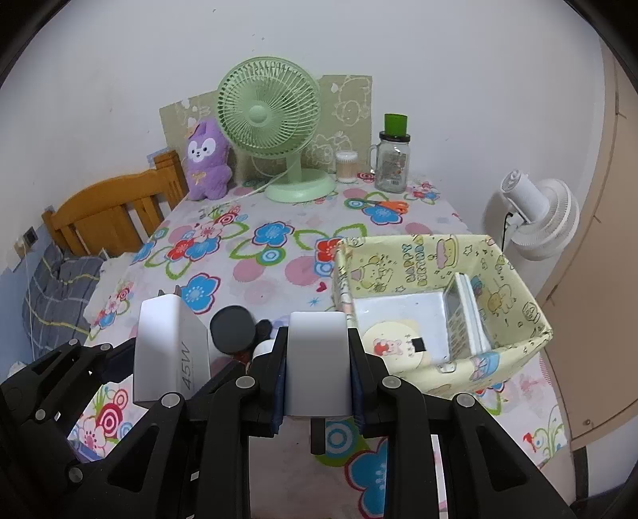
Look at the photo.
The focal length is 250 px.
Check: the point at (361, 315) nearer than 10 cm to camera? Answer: No
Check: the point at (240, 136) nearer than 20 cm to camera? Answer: No
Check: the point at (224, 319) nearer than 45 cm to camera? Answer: Yes
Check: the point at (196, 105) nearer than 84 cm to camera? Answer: Yes
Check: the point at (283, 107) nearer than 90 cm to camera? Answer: Yes
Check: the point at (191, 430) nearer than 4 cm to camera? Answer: No
